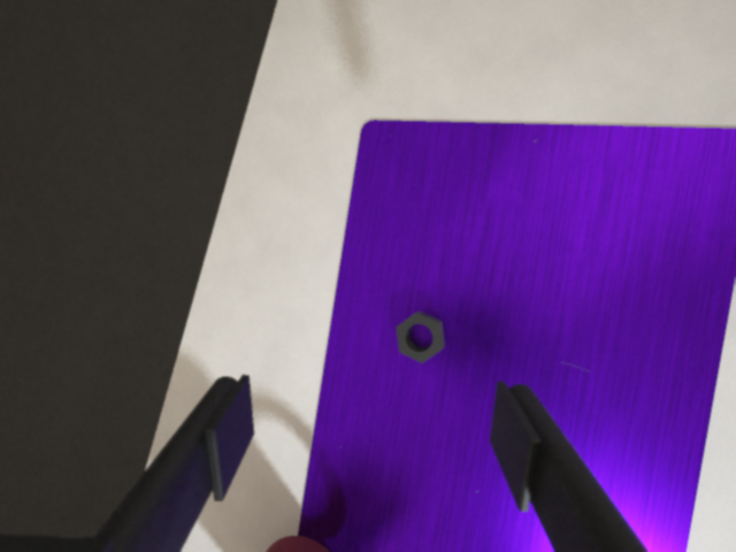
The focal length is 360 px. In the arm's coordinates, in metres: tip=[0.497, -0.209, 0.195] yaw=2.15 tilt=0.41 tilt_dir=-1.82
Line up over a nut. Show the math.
Nut: at (411, 346)
Spot straight below the gripper: (432, 339)
Gap right in the picture ≈ -0.012 m
Gap up in the picture ≈ -0.004 m
Picture right, in the arm's axes = (cos(yaw), sin(yaw)) = (cos(2.15), sin(2.15)) = (-0.547, 0.837)
Picture up, in the arm's axes = (-sin(yaw), cos(yaw)) = (-0.837, -0.547)
Move = gap right · picture right + gap up · picture up = -0.012 · (-0.547, 0.837) + (-0.004) · (-0.837, -0.547) = (0.010, -0.008) m
Target = tip + move = (0.497, -0.209) + (0.010, -0.008) = (0.507, -0.217) m
Length of the move = √(0.010² + (-0.008)²) = 0.013 m
Lined up already (within 0.02 m)? 0.013 < 0.02, so yes
